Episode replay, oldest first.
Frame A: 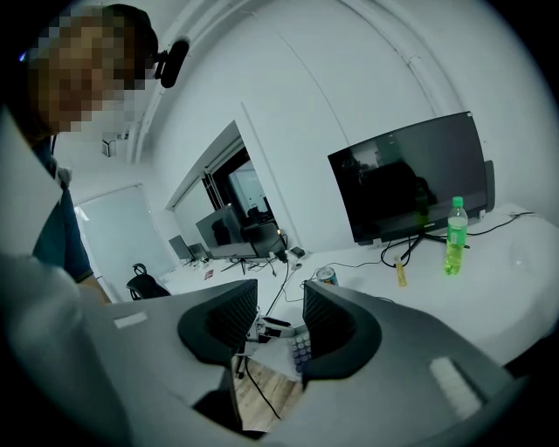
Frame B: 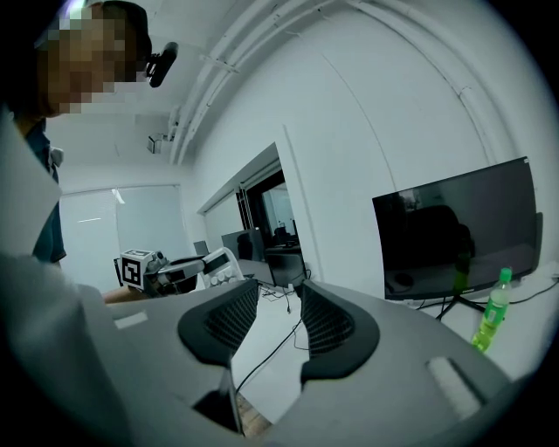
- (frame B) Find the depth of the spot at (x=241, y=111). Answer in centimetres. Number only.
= 111.3
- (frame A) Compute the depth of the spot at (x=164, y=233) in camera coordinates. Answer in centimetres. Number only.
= 189.0
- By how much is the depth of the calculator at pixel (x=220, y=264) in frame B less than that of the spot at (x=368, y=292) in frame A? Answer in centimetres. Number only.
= 9.5
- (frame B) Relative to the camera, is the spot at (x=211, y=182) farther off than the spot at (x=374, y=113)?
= Yes.
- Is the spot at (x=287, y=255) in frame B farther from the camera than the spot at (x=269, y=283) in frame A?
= Yes.
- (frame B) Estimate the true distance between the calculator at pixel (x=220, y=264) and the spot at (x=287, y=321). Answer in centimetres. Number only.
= 49.6
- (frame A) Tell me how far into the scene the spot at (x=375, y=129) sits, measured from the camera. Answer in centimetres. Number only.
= 48.2
